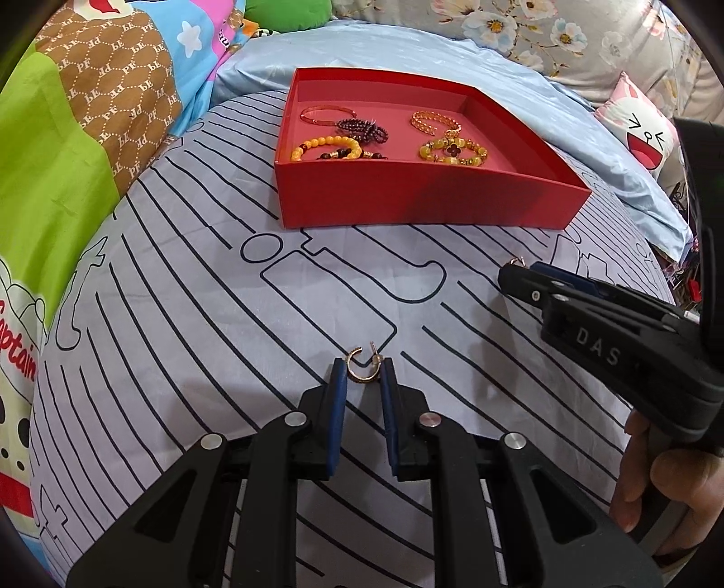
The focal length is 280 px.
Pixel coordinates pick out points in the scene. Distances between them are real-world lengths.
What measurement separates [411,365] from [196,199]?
0.188m

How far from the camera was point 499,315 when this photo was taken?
15.1 centimetres

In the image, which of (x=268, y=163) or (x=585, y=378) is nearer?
(x=585, y=378)

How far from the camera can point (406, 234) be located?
17.3cm

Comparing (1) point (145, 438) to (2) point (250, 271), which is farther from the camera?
(2) point (250, 271)

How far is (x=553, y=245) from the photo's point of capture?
0.190m

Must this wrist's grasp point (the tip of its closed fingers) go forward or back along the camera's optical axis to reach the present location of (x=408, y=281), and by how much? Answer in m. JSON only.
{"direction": "forward", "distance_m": 0.025}

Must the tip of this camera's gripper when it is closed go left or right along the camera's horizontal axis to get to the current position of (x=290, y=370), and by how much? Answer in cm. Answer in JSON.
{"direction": "left", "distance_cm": 3.3}

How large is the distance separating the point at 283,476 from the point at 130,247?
7.43 inches

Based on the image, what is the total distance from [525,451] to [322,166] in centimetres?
14.3

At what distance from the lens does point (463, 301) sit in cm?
15.3

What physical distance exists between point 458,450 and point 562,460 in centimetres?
11.2

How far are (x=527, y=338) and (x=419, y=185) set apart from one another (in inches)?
4.36

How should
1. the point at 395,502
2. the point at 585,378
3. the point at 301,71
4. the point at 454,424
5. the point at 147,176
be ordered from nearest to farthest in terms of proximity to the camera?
the point at 454,424
the point at 395,502
the point at 585,378
the point at 147,176
the point at 301,71

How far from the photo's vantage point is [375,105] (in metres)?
0.288

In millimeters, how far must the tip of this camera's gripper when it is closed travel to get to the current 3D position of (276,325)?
47

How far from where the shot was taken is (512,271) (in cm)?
14.7

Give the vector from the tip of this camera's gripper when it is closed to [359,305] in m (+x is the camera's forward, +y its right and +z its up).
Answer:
(0.014, -0.001, 0.029)

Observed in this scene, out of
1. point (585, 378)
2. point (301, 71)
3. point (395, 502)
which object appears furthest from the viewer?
point (301, 71)

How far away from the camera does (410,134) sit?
254 millimetres

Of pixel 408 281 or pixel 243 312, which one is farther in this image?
pixel 408 281

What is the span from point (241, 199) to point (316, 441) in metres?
0.170

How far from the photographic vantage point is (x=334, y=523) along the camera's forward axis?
89mm

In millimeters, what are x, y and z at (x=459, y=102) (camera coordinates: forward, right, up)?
(302, 134, 265)

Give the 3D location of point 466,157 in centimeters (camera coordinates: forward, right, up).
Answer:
(24.2, 10.5, 13.8)

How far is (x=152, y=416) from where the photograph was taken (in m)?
0.099

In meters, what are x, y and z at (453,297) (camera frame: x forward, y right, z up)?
(0.153, 0.052, -0.002)
